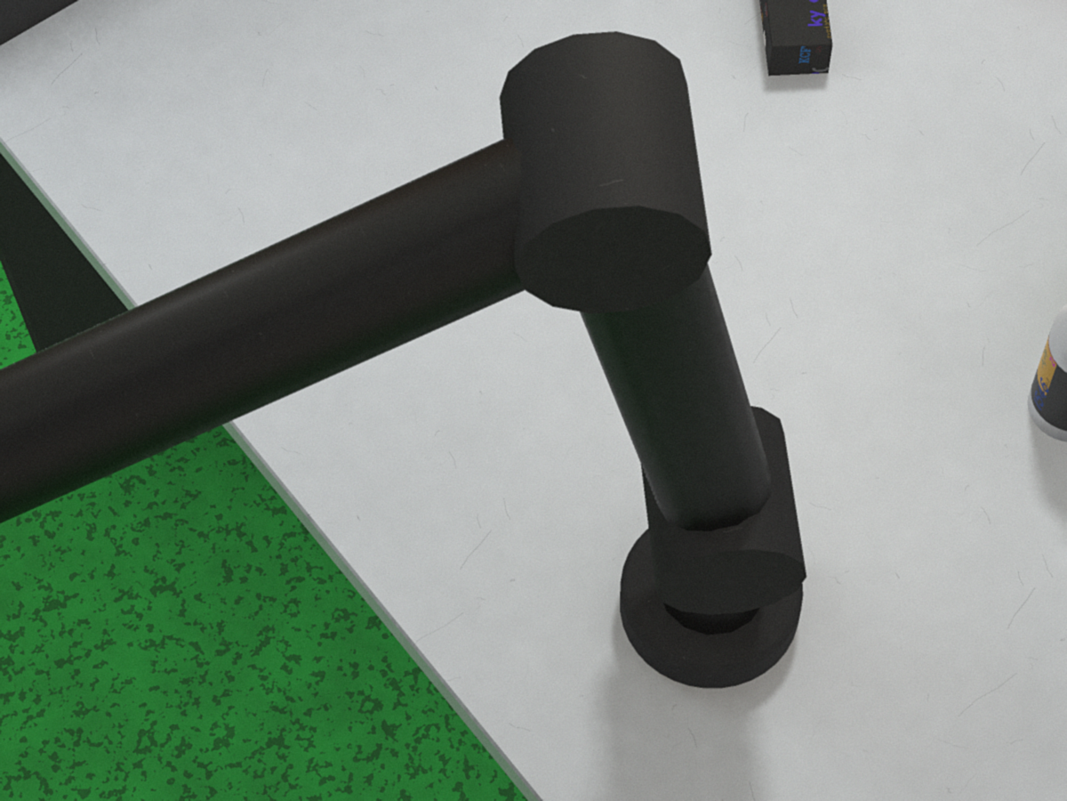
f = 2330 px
[request] Camera-to-spot at (501, 270) range?
[reply] 1.12 m
[request] Tell me the distance between the spot at (92, 299) and the spot at (501, 270).
[reply] 1.13 m
[request] I want to know how far the spot at (451, 429) is from the camera.
[reply] 1.67 m
[request] Is the spot at (523, 304) at less than 0.69 m from the camera? True or false?
[reply] false
[request] If I'm looking through this camera, how far away is the spot at (279, 259)?
[reply] 1.14 m
